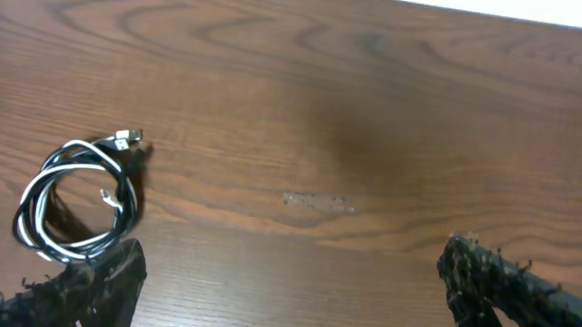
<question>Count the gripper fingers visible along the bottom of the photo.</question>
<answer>There are two gripper fingers.</answer>
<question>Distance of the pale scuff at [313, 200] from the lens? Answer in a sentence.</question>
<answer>Seen from the camera, the pale scuff at [313, 200] lies at a depth of 335 millimeters.</answer>
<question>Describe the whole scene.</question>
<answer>A brown surface with a dark wood grain fills most of the view, with a small pale worn mark near the middle. A coiled bundle of black and white cable lies on the left, and a plain white area shows at the top right corner. Dark, crinkly-looking gripper fingers reach in from the bottom left and bottom right.</answer>
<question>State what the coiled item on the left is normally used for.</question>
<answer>Charging or connecting electronic devices.</answer>
